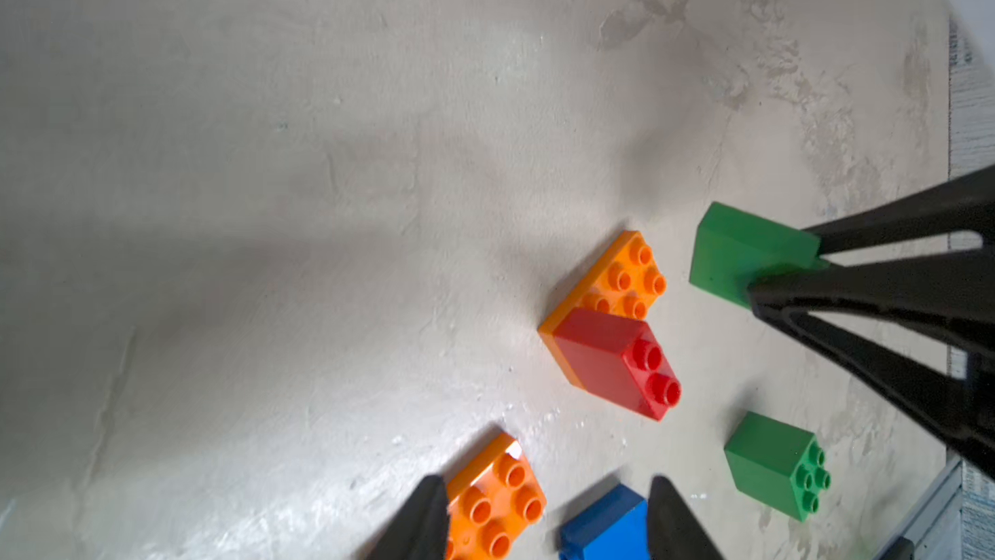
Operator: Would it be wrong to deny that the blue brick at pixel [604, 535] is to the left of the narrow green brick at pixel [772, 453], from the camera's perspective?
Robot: yes
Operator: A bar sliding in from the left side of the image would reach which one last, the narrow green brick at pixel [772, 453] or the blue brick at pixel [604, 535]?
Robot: the narrow green brick
